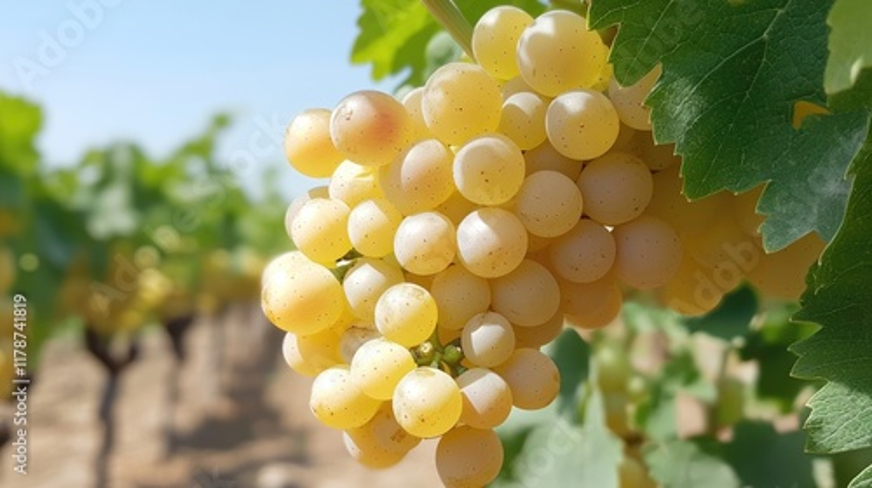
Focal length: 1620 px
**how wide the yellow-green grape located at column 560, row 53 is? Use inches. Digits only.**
0.6

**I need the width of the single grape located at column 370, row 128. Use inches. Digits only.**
0.6

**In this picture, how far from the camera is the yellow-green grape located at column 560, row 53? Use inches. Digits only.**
11.5

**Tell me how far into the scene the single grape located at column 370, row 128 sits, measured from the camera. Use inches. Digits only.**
11.5

